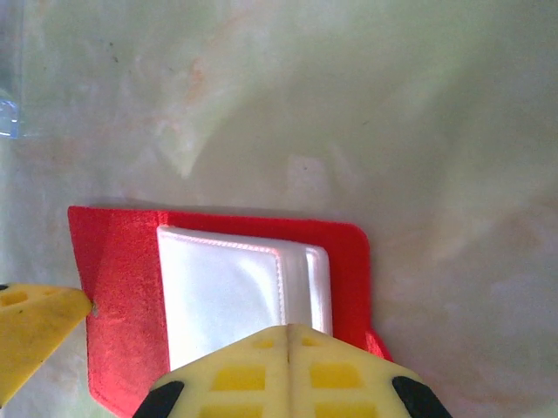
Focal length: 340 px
distance from pixel (527,158) to the card holder at pixel (122,261) - 15.8 cm
distance from pixel (78,252) to pixel (446,364) - 18.1 cm
the card holder at pixel (122,261) depth (from camera) - 15.8 cm
camera range gap pixel (78,252) over pixel (446,364) - 9.7 cm
viewer distance to pixel (383,227) - 9.0 cm
pixel (414,334) z distance from camera - 8.9 cm
camera range to pixel (527,158) - 7.1 cm
lens-to-pixel (387,383) distance - 6.2 cm
